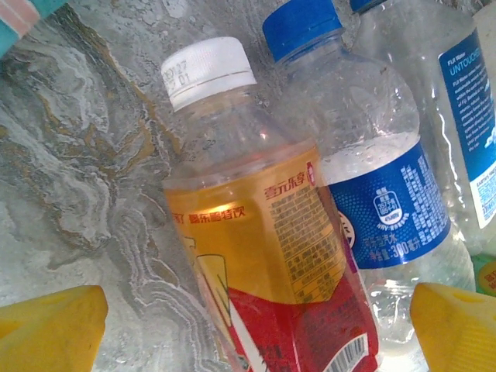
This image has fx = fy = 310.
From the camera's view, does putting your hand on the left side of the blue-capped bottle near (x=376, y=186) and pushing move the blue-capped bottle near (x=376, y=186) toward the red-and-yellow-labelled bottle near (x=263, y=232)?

No

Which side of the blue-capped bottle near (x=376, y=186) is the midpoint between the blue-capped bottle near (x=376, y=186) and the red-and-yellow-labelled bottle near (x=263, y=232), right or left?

Left

